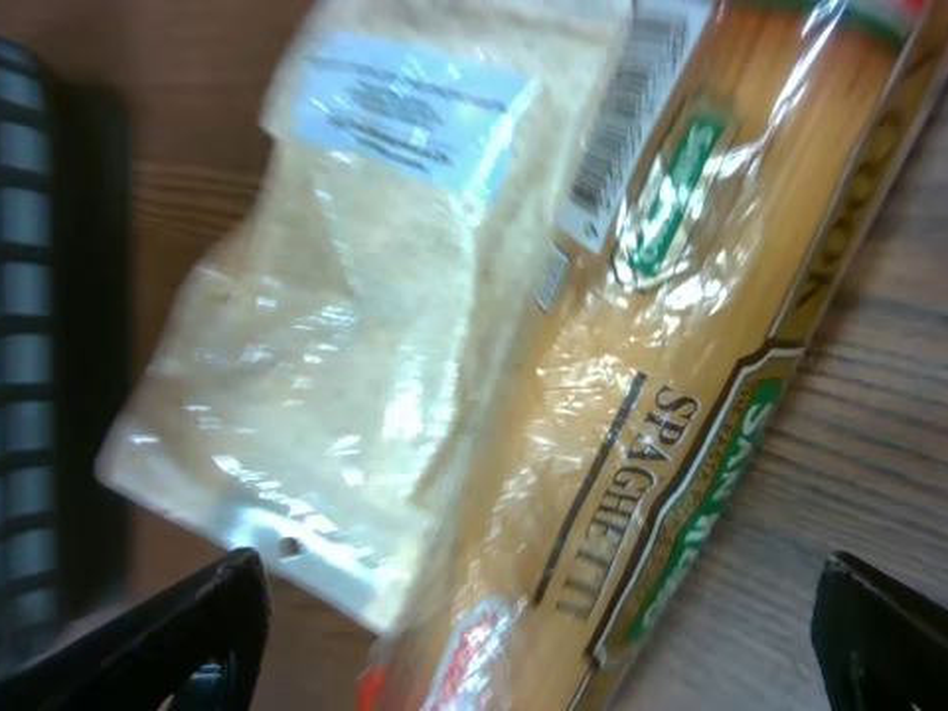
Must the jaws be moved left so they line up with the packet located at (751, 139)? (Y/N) N
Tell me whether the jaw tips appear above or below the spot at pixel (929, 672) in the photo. above
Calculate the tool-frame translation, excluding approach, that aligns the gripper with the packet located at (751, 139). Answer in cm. right 3.3, up 6.0
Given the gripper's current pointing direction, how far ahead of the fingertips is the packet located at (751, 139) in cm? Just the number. 3.3
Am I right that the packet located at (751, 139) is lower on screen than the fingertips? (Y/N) N
